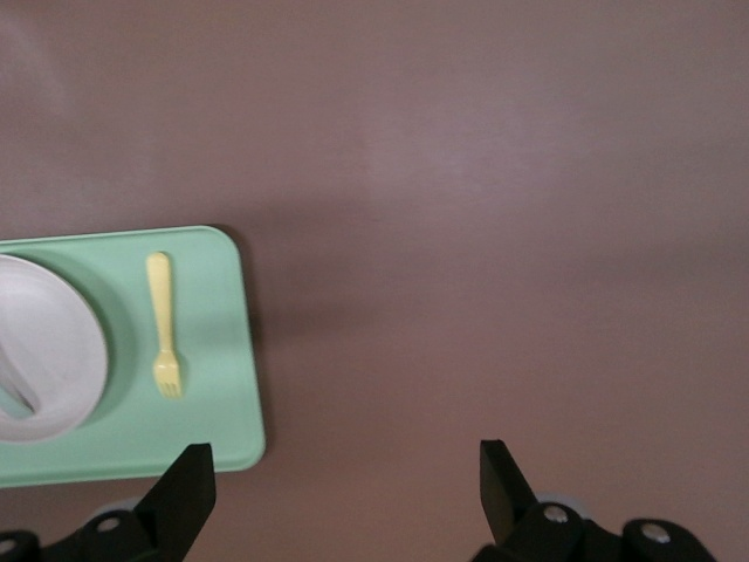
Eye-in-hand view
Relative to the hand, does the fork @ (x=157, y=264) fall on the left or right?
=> Easy: left.
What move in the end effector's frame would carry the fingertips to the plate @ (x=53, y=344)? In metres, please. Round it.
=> Shift 0.32 m left, 0.04 m down and 0.30 m forward.
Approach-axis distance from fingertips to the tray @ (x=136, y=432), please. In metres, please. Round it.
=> Around 0.31 m forward.
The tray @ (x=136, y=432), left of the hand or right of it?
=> Left!
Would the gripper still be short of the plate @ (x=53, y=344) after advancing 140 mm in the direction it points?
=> Yep
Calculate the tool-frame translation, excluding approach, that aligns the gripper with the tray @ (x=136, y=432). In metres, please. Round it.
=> To line the gripper up with the tray @ (x=136, y=432) in its own frame, it should move 0.25 m left and 0.14 m down.
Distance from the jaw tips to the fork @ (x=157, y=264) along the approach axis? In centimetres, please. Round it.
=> 29 cm more.
